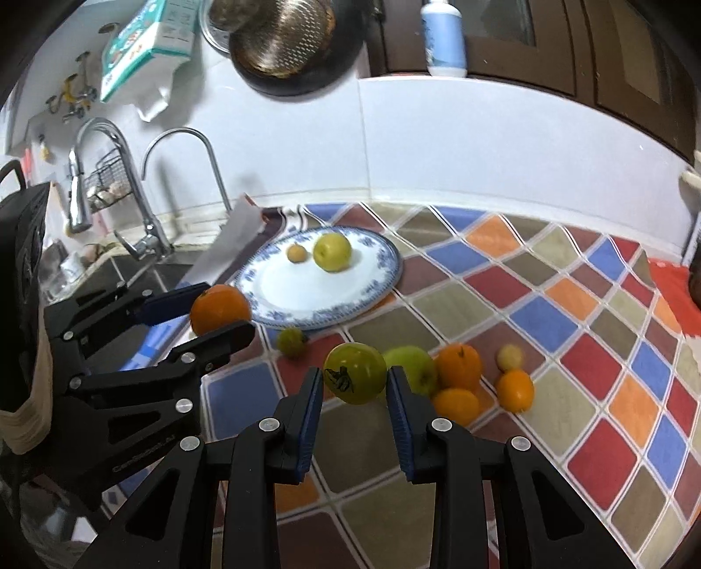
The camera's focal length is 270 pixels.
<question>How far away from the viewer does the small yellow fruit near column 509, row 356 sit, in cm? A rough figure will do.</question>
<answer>20 cm</answer>
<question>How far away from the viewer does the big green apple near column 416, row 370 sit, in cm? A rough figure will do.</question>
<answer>18 cm</answer>
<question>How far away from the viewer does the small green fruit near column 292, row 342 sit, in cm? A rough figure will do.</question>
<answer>24 cm</answer>
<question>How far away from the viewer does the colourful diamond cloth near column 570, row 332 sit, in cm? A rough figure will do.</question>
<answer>23 cm</answer>
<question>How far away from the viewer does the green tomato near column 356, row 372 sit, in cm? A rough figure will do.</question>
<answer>12 cm</answer>
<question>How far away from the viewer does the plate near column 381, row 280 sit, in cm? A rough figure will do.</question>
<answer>31 cm</answer>
